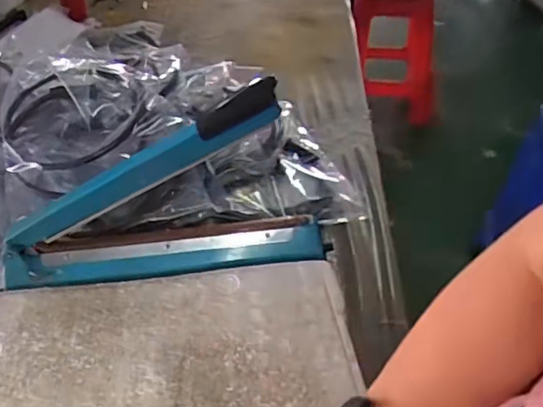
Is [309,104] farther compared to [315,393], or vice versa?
[309,104]

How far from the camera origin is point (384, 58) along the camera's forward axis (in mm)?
2606

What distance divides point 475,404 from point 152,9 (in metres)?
1.63

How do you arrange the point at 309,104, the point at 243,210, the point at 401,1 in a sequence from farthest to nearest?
1. the point at 401,1
2. the point at 309,104
3. the point at 243,210

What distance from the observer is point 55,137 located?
680mm

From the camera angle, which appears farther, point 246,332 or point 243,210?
point 243,210

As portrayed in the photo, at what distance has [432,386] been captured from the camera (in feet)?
1.16

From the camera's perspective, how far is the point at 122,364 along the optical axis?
1.736 feet

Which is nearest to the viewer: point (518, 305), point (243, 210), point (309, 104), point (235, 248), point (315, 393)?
point (518, 305)

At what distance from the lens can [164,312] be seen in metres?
0.58

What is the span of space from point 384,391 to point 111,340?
305 millimetres

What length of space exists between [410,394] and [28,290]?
453 mm

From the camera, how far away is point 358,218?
2.559 feet

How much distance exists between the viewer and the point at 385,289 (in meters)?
0.71

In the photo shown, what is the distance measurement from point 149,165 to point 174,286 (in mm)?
143

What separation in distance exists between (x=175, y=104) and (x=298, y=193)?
221 mm

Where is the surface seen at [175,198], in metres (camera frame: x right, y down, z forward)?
(-0.122, -0.006, 0.685)

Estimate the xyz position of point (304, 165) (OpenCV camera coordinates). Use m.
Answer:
(0.050, -0.060, 0.863)

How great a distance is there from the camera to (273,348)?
54.2 centimetres

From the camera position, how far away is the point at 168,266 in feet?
2.09

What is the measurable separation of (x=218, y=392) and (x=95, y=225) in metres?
0.27

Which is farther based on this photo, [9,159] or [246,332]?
[9,159]

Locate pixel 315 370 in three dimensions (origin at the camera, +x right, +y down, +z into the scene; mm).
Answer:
(40, 157, 523)
